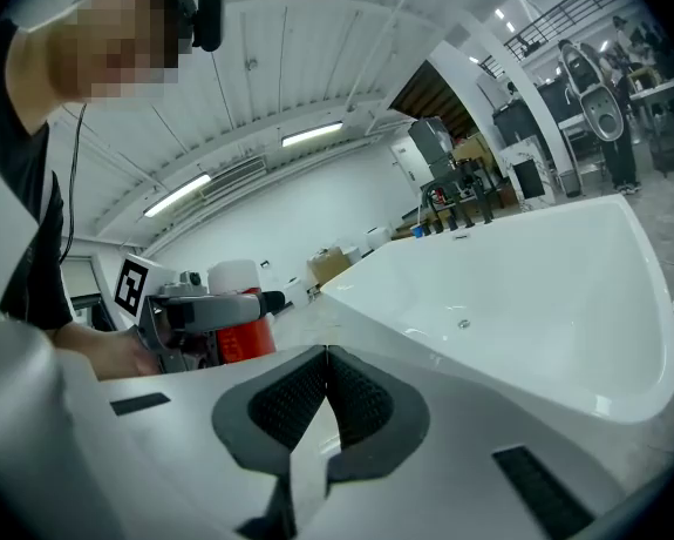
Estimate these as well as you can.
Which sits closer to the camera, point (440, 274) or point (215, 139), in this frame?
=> point (440, 274)
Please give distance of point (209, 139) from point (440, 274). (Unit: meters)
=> 3.09 meters
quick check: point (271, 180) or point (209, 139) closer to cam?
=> point (209, 139)
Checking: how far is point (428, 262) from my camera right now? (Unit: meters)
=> 1.09 meters
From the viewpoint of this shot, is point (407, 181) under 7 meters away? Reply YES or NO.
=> YES
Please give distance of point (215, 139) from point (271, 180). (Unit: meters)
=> 1.48 meters
